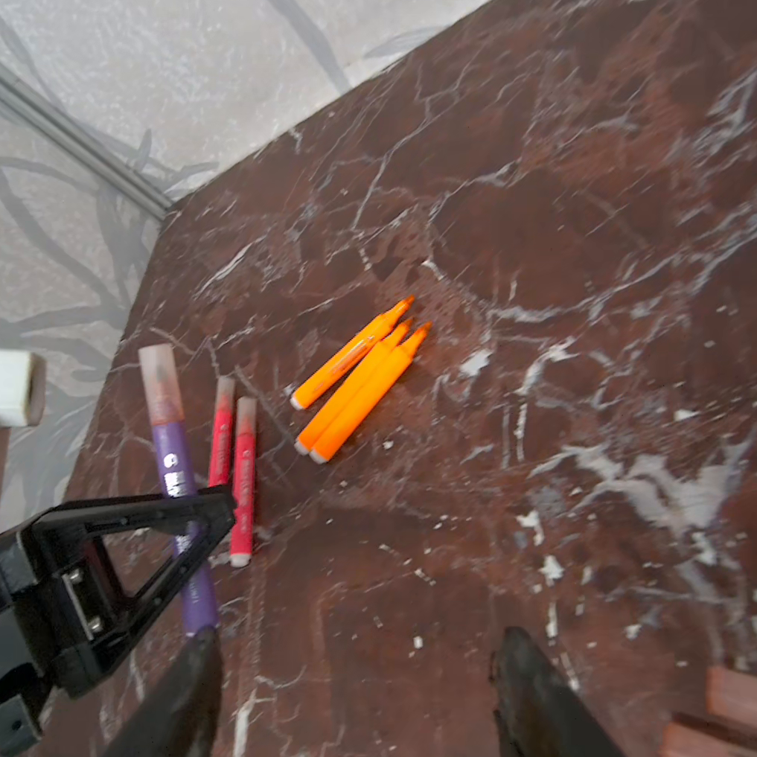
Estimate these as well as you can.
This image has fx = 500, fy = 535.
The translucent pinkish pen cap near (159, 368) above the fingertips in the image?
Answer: Yes.
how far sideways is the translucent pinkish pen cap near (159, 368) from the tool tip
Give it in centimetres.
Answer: That's 9.1 cm to the left.
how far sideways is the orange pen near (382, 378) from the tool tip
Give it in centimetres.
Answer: That's 2.5 cm to the right.
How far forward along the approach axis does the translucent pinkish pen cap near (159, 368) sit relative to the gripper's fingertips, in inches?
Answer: The translucent pinkish pen cap near (159, 368) is 6.2 in ahead.
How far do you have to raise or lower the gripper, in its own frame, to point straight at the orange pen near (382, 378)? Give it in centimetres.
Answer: The up/down offset of the orange pen near (382, 378) from the tool axis, in the end effector's frame, is 8.2 cm down.
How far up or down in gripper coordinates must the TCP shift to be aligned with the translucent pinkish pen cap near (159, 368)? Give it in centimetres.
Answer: For the arm to point straight at the translucent pinkish pen cap near (159, 368), its up/down shift in the gripper frame is 2.5 cm down.
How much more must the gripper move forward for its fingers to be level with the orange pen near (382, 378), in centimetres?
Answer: 25.1 cm.
